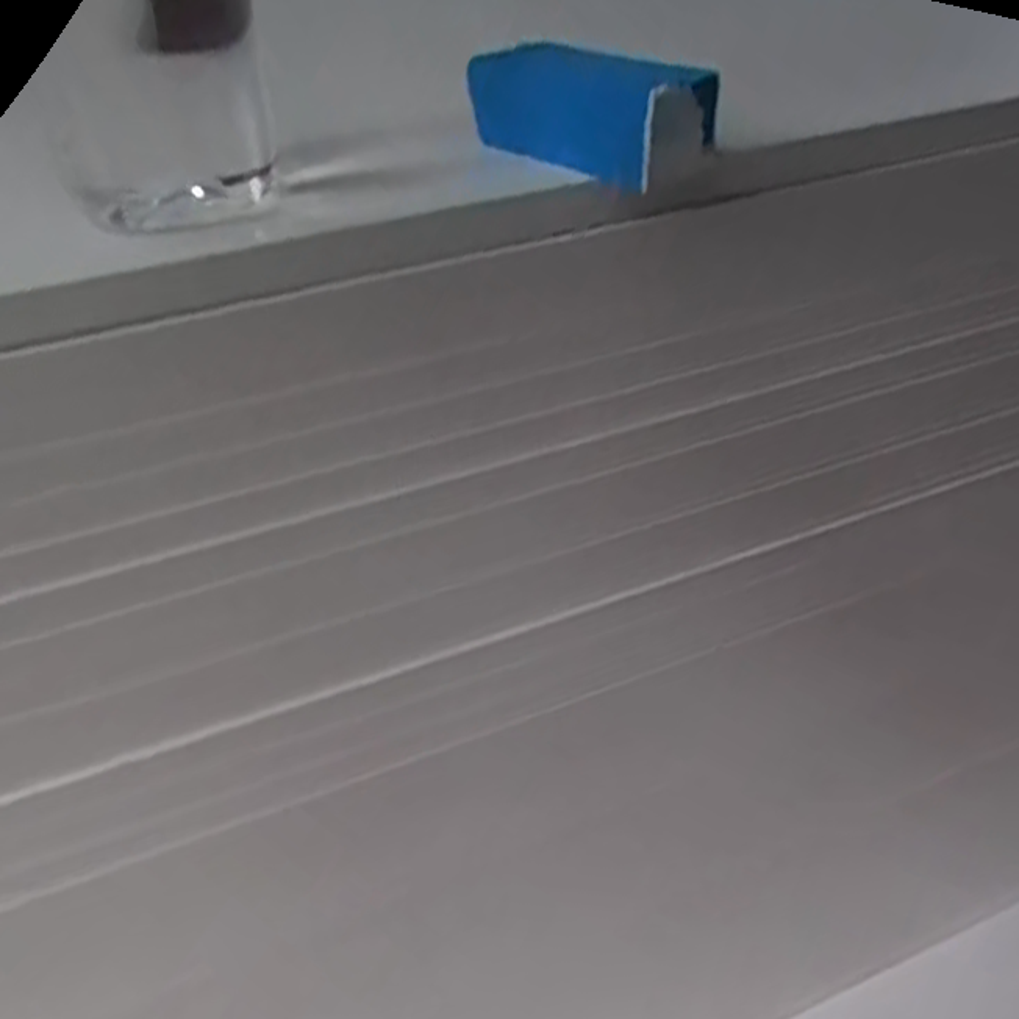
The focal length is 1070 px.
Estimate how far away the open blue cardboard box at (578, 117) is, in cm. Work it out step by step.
Edge pixels: (468, 95), (713, 138)
Real size ≈ 6.6 cm
Size in the image = √((713 - 468)² + (138 - 95)²) = 249 px
Distance = focal length × real size / size in the image = 1070 × 6.6 / 249 = 28.4 cm
